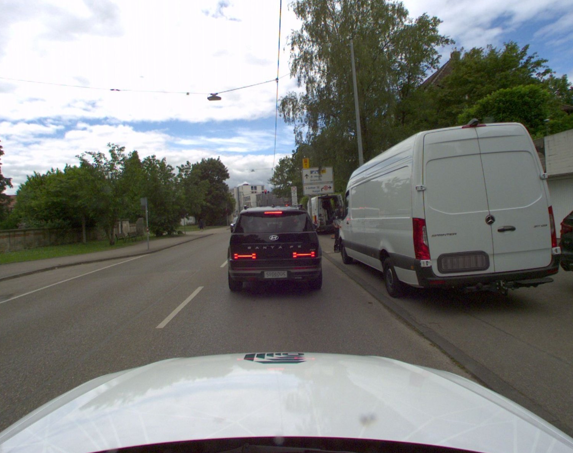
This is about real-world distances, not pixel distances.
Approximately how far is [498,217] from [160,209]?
3168cm

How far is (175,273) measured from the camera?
10.2 m

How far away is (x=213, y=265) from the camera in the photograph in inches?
454

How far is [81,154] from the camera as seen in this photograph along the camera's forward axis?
22.1 m

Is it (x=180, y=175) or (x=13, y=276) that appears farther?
(x=180, y=175)

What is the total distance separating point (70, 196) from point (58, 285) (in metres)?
17.1

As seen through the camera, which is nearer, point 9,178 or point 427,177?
point 427,177

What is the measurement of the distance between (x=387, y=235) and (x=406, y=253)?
33.6 inches

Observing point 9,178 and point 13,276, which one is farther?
point 9,178

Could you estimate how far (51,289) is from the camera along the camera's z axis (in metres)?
9.27

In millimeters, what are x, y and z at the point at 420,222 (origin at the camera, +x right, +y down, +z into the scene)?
(1864, -66, 5253)

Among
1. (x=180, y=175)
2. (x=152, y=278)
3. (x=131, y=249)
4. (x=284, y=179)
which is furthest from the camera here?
(x=284, y=179)

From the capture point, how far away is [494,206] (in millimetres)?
5185

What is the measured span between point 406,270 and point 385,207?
4.12 ft

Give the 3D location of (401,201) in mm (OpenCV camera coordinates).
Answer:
(1758, -384, 5749)

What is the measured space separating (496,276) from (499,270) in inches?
4.1

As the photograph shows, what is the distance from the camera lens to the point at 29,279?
11567mm

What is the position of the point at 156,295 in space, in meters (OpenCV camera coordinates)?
(-2.56, 1.34, 7.13)

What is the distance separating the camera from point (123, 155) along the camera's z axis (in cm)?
2317

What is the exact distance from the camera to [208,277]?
9.18 meters

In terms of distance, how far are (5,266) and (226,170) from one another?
47.1m

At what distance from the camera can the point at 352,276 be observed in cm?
884

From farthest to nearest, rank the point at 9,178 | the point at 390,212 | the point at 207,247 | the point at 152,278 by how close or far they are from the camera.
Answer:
the point at 9,178 > the point at 207,247 > the point at 152,278 > the point at 390,212
